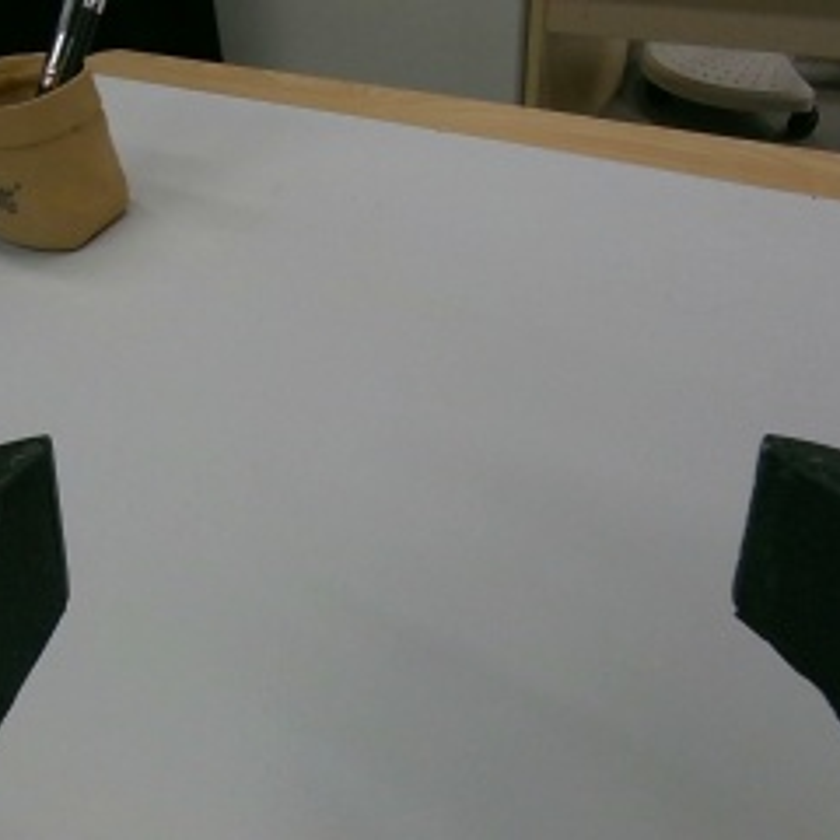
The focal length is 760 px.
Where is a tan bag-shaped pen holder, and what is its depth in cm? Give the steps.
Pixel: (40, 176)
Endpoints: (3, 57), (64, 247)
Span in the image = √((64 − 3)² + (247 − 57)²) = 200 px
Physical span ≈ 10.2 cm
Distance from the camera = focal length × physical span / span in the image = 760 × 10.2 / 200 = 38.8 cm
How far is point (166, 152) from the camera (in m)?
0.469
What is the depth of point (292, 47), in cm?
161.2
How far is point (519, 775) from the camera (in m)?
0.182
